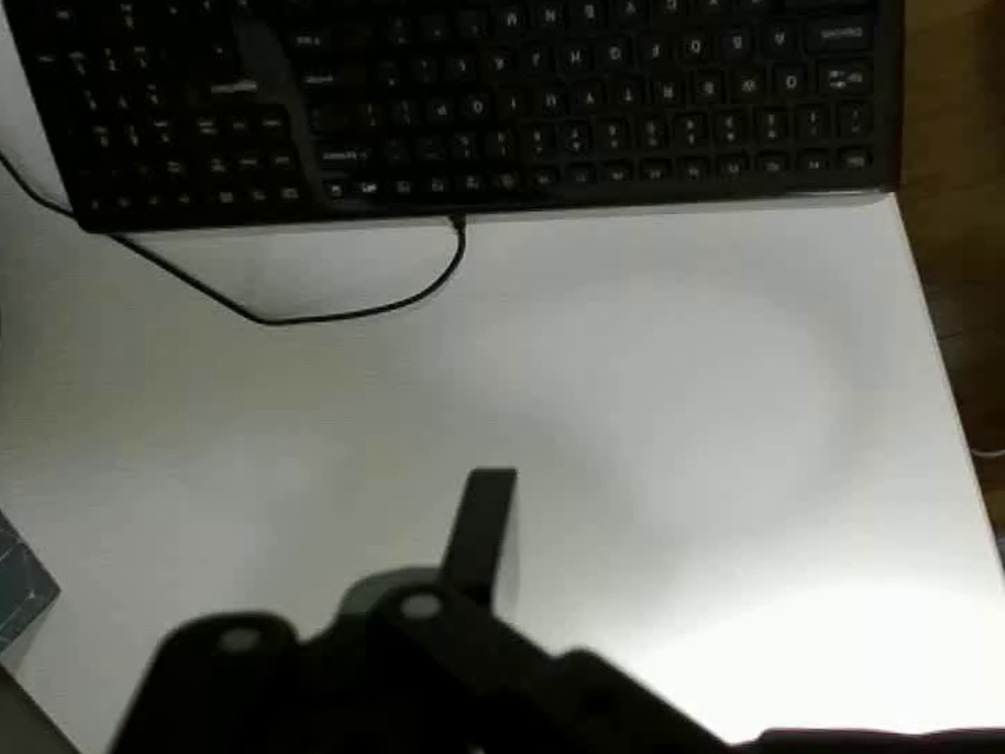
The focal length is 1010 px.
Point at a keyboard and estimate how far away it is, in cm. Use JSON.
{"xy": [632, 54], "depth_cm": 46.9}
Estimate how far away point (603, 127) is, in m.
0.486
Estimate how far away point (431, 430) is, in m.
0.631
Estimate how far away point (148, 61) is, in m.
0.525
